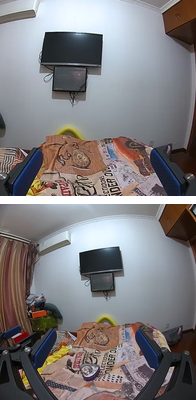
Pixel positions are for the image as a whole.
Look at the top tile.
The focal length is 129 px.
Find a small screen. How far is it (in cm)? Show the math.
Position in the image: (69, 79)
Edge pixels: (52, 78), (87, 80)
Size in the image = √((87 - 52)² + (80 - 78)²) = 35 px
Physical size ≈ 40.7 cm
Depth = focal length × physical size / size in the image = 129 × 40.7 / 35 = 150.0 cm
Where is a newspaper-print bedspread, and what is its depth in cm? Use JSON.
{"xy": [117, 178], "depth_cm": 52.5}
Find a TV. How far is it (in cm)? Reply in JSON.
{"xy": [72, 49], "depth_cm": 138.3}
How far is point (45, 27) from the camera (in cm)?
133.9
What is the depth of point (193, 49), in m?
1.675
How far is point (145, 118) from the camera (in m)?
1.752
